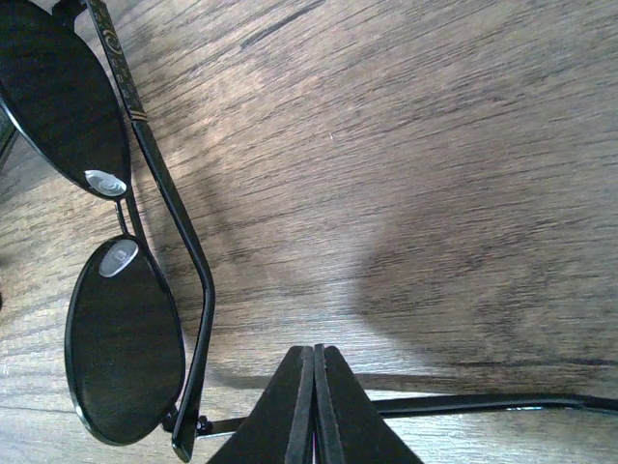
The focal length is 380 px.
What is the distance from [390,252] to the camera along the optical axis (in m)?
0.103

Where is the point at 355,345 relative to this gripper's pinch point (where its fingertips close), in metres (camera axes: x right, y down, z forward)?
(0.013, -0.001, 0.016)

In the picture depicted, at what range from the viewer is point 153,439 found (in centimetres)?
16.1

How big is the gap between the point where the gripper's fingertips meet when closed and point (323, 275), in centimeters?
2.8

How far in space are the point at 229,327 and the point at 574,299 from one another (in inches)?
4.01

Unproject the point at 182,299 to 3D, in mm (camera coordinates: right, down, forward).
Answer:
(-47, 25, 142)

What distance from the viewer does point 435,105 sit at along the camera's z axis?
0.092 m

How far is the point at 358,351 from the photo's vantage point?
111 millimetres

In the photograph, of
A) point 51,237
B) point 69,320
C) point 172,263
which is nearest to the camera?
point 69,320

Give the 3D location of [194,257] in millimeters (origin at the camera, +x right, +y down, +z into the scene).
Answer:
(-35, 8, 116)

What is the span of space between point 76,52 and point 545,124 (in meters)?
0.133

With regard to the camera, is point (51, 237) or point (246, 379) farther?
point (51, 237)

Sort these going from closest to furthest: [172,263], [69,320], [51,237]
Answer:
1. [69,320]
2. [172,263]
3. [51,237]

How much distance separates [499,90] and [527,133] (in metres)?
0.012

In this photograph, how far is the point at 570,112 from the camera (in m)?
0.080

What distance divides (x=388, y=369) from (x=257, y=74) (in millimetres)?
95

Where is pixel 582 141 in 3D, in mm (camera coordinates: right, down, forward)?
(59, -19, 80)

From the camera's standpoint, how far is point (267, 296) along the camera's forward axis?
0.123 meters

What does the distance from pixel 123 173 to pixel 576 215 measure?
125 millimetres

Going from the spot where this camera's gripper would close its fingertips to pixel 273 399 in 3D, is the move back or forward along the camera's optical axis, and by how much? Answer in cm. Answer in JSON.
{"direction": "back", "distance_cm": 2.9}

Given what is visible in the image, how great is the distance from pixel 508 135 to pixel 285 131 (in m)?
0.060

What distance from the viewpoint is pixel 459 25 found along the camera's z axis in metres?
0.088

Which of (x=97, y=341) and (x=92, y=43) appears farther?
(x=92, y=43)

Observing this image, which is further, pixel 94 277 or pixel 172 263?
pixel 172 263

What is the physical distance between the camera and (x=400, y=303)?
0.103 metres

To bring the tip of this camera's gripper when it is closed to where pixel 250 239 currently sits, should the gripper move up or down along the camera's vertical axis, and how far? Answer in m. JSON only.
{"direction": "up", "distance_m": 0.032}

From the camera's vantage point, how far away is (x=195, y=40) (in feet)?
0.404
